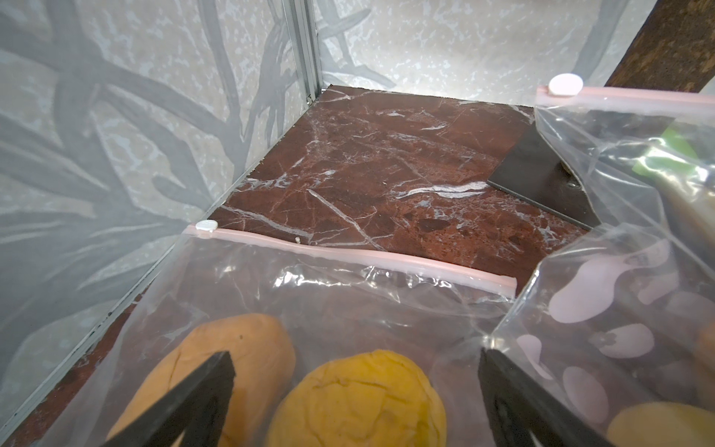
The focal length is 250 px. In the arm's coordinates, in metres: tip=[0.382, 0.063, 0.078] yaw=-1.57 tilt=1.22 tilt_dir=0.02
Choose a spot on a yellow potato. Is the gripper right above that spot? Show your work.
Yellow potato: at (359, 399)
Spot straight below the gripper: (358, 378)
Gap right in the picture ≈ 0.000 m
Gap up in the picture ≈ -0.007 m
Picture right, in the arm's axes = (cos(yaw), sin(yaw)) = (cos(-1.57), sin(-1.57)) = (0.001, -1.000)
Picture up, in the arm's axes = (-sin(yaw), cos(yaw)) = (1.000, 0.001)
Move = gap right × picture right + gap up × picture up = 0.000 × (0.001, -1.000) + (-0.007) × (1.000, 0.001) = (-0.007, 0.000) m
Target = tip + move = (0.382, 0.063) + (-0.007, 0.000) = (0.375, 0.063) m
Distance to move = √((-0.007)² + 0.000²) = 0.007 m
Lined up (within 0.02 m)? 0.007 < 0.02, so yes
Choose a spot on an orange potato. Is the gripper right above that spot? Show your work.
Orange potato: at (239, 348)
Spot straight below the gripper: (358, 378)
Gap right in the picture ≈ -0.056 m
Gap up in the picture ≈ 0.012 m
Picture right, in the arm's axes = (cos(yaw), sin(yaw)) = (cos(-1.57), sin(-1.57)) = (0.001, -1.000)
Picture up, in the arm's axes = (-sin(yaw), cos(yaw)) = (1.000, 0.001)
Move = gap right × picture right + gap up × picture up = -0.056 × (0.001, -1.000) + 0.012 × (1.000, 0.001) = (0.012, 0.056) m
Target = tip + move = (0.382, 0.063) + (0.012, 0.056) = (0.394, 0.119) m
Distance to move = √(0.012² + 0.056²) = 0.057 m
Lined up (within 0.02 m)? 0.057 ≥ 0.02, so no
